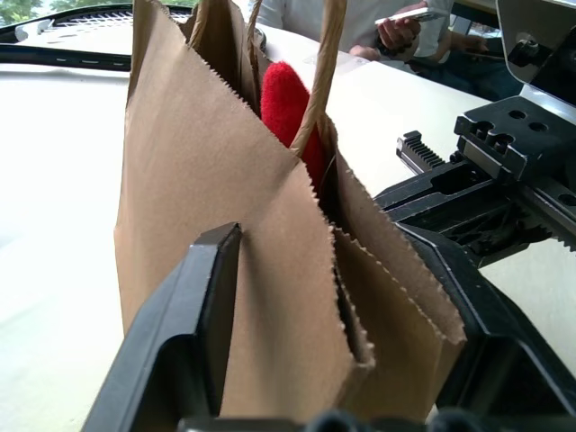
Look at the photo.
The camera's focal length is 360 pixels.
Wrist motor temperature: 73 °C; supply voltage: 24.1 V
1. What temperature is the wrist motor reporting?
The wrist motor is reporting 73 °C.
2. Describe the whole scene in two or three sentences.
A brown paper bag with twisted handles stands on a white table between the black fingers of a gripper, with something red and fuzzy poking out of its top. Another black mechanical gripper is at the right. In the background, a person sits at the table holding a phone-like device.
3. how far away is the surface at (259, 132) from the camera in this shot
about 9.5 centimeters
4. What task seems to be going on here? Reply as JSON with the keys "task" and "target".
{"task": "putting an item into a bag or taking it out, or handling the bag", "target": "brown paper bag with a red fuzzy item inside"}
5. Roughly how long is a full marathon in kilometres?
A full marathon is about 42.2 kilometres long.
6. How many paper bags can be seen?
One paper bag.
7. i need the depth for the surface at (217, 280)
about 7.2 centimeters
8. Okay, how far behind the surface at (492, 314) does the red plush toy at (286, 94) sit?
about 3.4 centimeters
